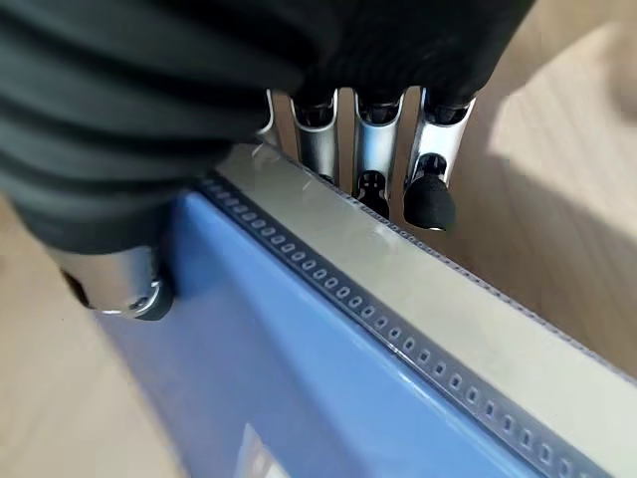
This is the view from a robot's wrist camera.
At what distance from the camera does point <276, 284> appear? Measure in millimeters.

71 mm

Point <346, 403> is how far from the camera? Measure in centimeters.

7.7 cm

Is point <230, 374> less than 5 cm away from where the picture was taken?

No

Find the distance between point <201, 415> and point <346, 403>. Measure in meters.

0.103 m

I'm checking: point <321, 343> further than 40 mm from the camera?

Yes

